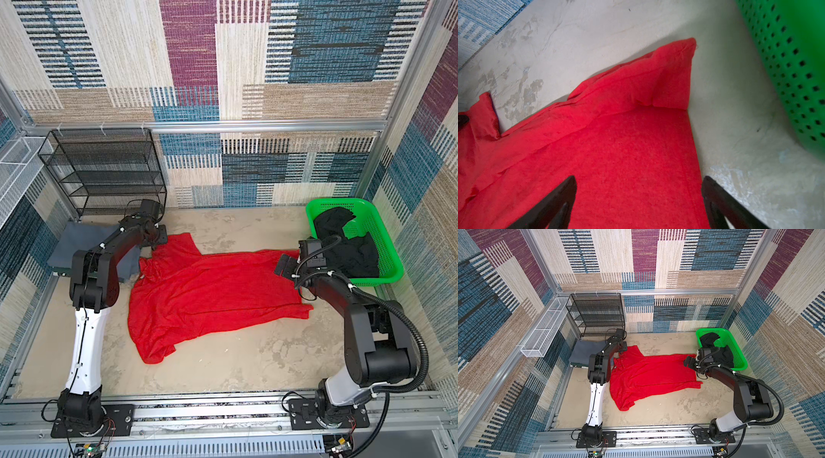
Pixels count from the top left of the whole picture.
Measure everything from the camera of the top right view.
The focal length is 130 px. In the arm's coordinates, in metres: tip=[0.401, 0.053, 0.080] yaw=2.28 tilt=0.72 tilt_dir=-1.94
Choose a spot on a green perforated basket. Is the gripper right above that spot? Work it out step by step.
Green perforated basket: pixel (785, 59)
Spot straight below the gripper: (658, 167)
Error right in the image: about 0.098 m
Error up in the image: about 0.081 m
Image right, in the arm's axes = (cos(yaw), sin(yaw)) = (cos(2.28), sin(2.28)) = (-0.651, 0.759)
Image up, in the arm's axes = (-sin(yaw), cos(yaw)) = (-0.759, -0.651)
Move = error right * image right + error up * image up = 0.098 * (-0.651, 0.759) + 0.081 * (-0.759, -0.651) = (-0.125, 0.022) m
Target = tip + move = (0.401, 0.053) + (-0.125, 0.022) = (0.276, 0.075) m
Length of the move = sqrt((-0.125)^2 + 0.022^2) = 0.127 m
Lined up (within 0.02 m)? 0.127 >= 0.02, so no
